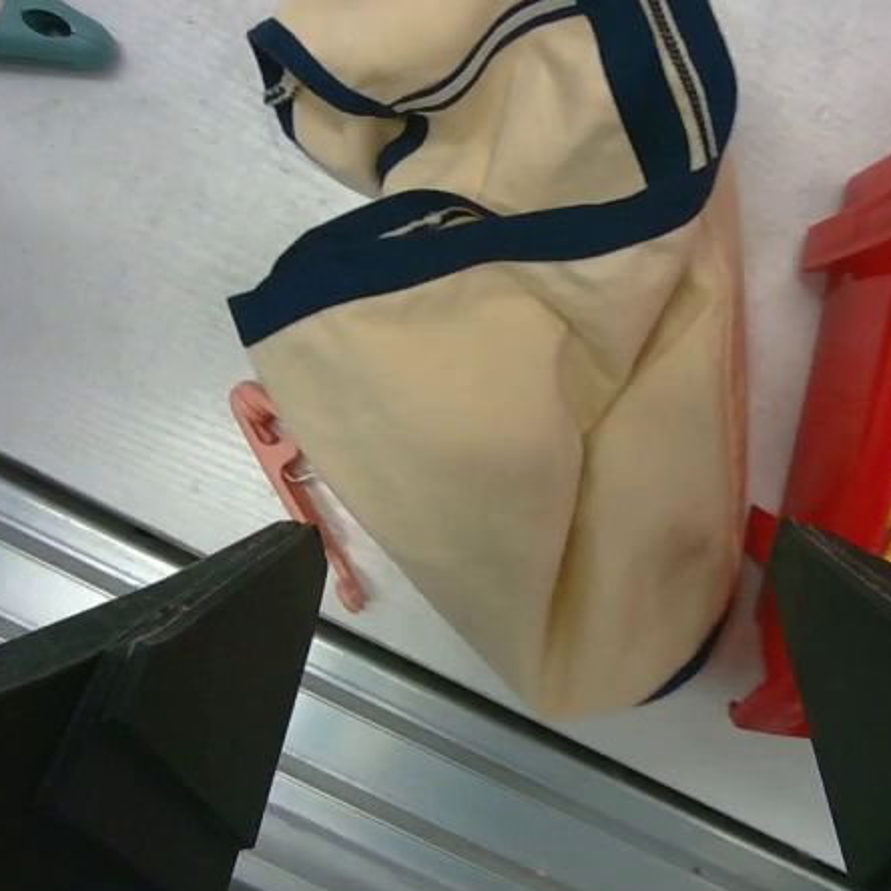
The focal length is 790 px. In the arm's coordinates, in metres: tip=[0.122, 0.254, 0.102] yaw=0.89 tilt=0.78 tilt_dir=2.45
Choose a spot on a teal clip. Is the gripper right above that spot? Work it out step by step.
Teal clip: at (33, 27)
Where the gripper would land: (532, 477)
Offset right in the picture ~ -0.149 m
Offset up in the picture ~ 0.129 m
Picture right, in the arm's axes = (cos(yaw), sin(yaw)) = (cos(0.89), sin(0.89)) = (0.629, 0.777)
Picture up, in the arm's axes = (-sin(yaw), cos(yaw)) = (-0.777, 0.629)
Move = offset right * picture right + offset up * picture up = -0.149 * (0.629, 0.777) + 0.129 * (-0.777, 0.629) = (-0.194, -0.035) m
New position = tip + move = (0.122, 0.254) + (-0.194, -0.035) = (-0.072, 0.219) m
Distance to move = sqrt((-0.194)**2 + (-0.035)**2) = 0.197 m
Lined up (within 0.02 m)? 0.197 >= 0.02, so no
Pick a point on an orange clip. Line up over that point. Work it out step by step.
Orange clip: at (277, 454)
Where the gripper would land: (532, 477)
Offset right in the picture ~ -0.077 m
Offset up in the picture ~ 0.003 m
Picture right, in the arm's axes = (cos(yaw), sin(yaw)) = (cos(0.89), sin(0.89)) = (0.629, 0.777)
Picture up, in the arm's axes = (-sin(yaw), cos(yaw)) = (-0.777, 0.629)
Move = offset right * picture right + offset up * picture up = -0.077 * (0.629, 0.777) + 0.003 * (-0.777, 0.629) = (-0.051, -0.058) m
New position = tip + move = (0.122, 0.254) + (-0.051, -0.058) = (0.071, 0.196) m
Distance to move = sqrt((-0.051)**2 + (-0.058)**2) = 0.077 m
Lined up before the move (within 0.02 m)? 0.077 >= 0.02, so no
